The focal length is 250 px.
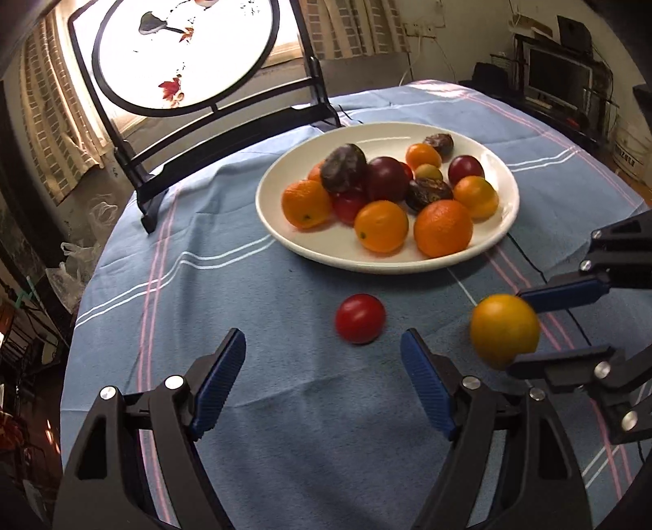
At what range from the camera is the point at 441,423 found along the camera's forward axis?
0.064 meters

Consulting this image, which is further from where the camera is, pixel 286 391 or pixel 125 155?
pixel 125 155

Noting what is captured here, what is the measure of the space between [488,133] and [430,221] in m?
0.326

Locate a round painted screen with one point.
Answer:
(179, 53)

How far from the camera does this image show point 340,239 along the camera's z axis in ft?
0.676

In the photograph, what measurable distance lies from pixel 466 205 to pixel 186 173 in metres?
0.405

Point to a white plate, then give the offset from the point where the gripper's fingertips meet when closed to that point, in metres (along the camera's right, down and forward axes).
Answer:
(505,183), offset (0.175, -0.115, 0.051)

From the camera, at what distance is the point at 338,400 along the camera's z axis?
5.13 inches

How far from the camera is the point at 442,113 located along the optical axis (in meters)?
0.383

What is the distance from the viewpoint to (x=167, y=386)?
6.6cm

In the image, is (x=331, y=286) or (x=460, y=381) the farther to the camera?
(x=331, y=286)

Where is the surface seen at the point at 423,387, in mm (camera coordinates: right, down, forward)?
(39, 46, 83)

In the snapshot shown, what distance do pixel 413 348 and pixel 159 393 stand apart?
0.328 feet

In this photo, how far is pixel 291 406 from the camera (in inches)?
5.20

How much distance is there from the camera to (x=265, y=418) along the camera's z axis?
0.130m

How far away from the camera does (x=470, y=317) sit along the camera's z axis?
0.476 ft

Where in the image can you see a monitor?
(558, 77)

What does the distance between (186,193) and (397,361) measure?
1.282 feet

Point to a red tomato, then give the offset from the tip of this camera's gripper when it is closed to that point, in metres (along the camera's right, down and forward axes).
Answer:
[360,318], offset (0.022, -0.006, 0.009)

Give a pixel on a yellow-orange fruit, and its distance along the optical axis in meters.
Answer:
(504, 329), 0.088 meters

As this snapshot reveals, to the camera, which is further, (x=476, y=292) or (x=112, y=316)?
(x=112, y=316)

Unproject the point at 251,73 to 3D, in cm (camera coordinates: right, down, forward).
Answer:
(-11.0, -30.3, 29.3)
